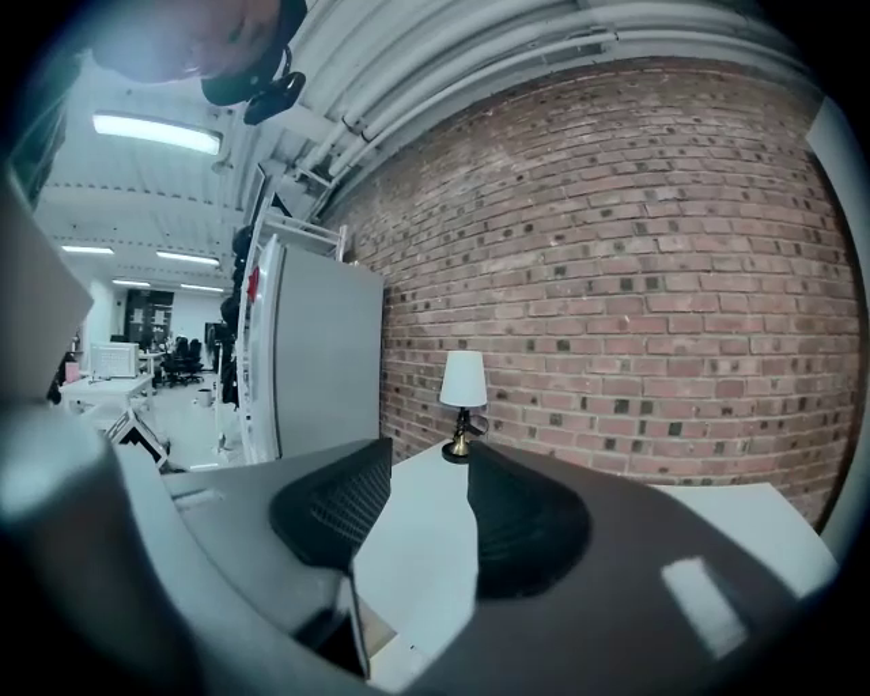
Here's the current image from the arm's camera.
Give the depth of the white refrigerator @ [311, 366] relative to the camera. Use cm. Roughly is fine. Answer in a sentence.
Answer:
The white refrigerator @ [311, 366] has a depth from the camera of 73 cm.
